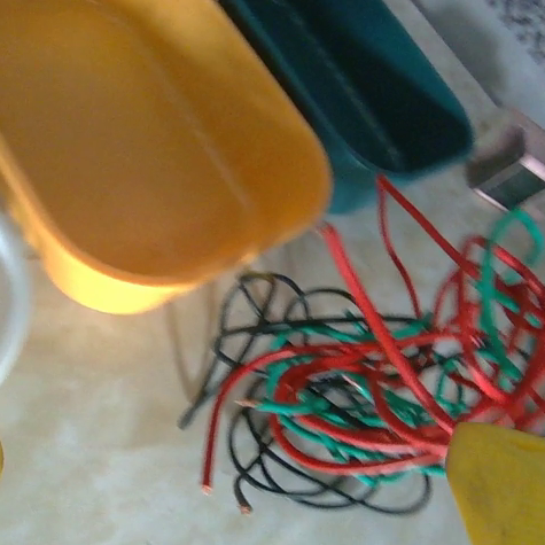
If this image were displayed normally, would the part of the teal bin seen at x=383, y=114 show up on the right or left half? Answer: right
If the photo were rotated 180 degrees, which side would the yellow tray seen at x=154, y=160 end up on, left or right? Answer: right
